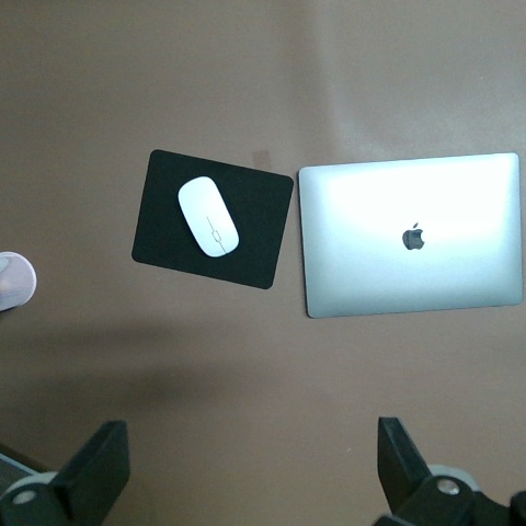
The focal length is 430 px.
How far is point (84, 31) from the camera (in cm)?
58.9
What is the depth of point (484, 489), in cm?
62.1
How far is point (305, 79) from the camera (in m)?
0.586
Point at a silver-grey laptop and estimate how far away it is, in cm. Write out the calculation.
Location: (406, 236)
Edges: (302, 243), (520, 228)
Apparent size = sqrt((520 - 302)**2 + (243 - 228)**2) = 219 px
Real size ~ 30.2 cm
Distance = focal length * real size / apparent size = 430 * 30.2 / 219 = 59.3 cm
